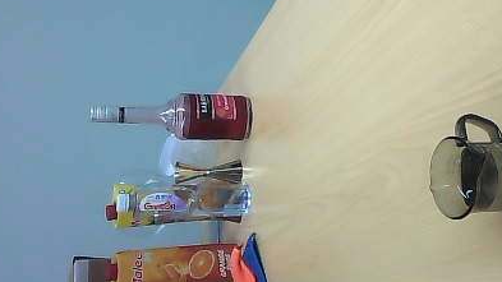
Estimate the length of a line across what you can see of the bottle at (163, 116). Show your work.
Real span ~ 28.9 cm
Endpoints: (91, 116), (251, 116)
Apparent span = 251 - 91 = 160 px
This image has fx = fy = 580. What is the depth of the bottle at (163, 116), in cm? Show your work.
Depth = focal length * real span / apparent span = 580 * 28.9 / 160 = 104.8 cm
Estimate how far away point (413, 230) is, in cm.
58.0
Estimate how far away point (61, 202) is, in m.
2.101
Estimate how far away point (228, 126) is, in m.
1.130
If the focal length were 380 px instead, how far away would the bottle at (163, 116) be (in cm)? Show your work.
Depth = focal length * real span / apparent span = 380 * 28.9 / 160 = 68.6 cm
